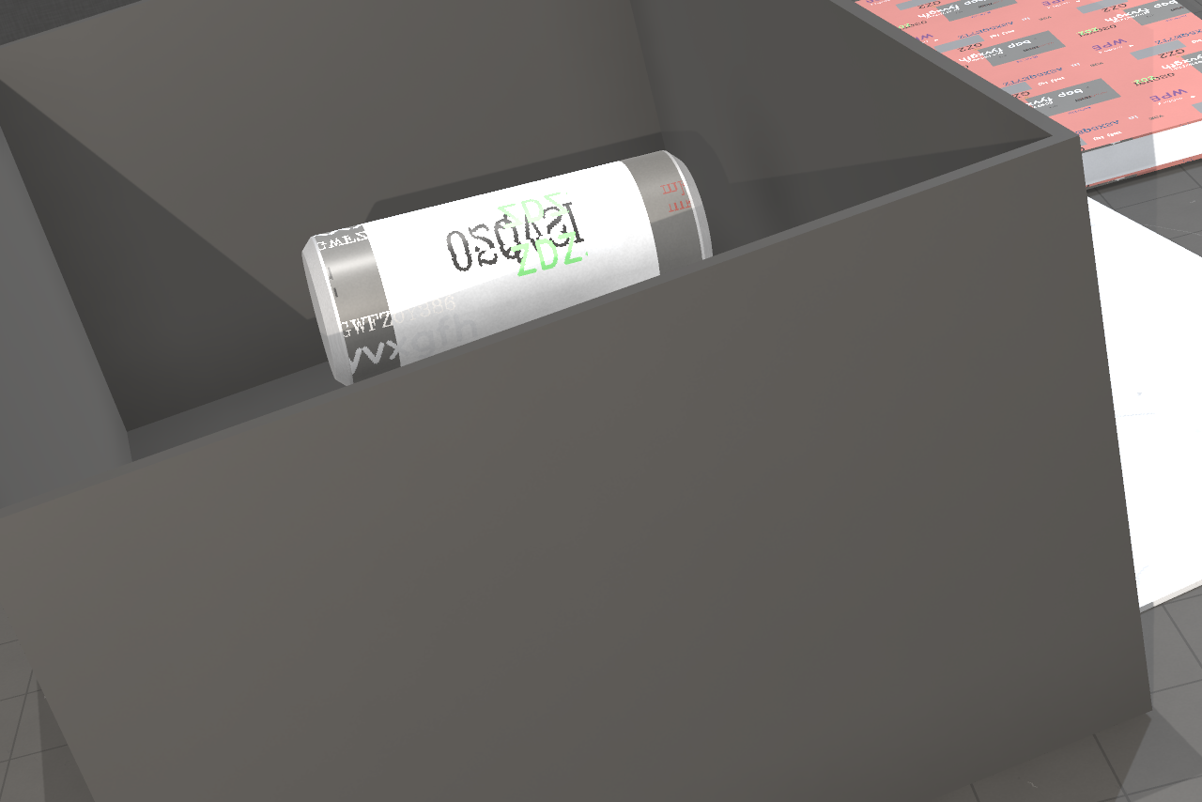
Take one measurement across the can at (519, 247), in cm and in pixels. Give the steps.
True size ≈ 13.5 cm
Edges: (316, 315), (696, 188)
Size in pixels = √((696 − 316)² + (315 − 188)²) = 401 px
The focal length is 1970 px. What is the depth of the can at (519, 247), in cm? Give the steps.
Distance from the camera = focal length × true size ÷ size in pixels = 1970 × 13.5 ÷ 401 = 66.3 cm
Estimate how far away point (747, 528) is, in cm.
46.8
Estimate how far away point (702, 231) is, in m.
0.667
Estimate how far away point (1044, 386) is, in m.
0.476
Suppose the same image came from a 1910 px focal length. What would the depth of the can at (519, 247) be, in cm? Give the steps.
Distance from the camera = focal length × true size ÷ size in pixels = 1910 × 13.5 ÷ 401 = 64.3 cm
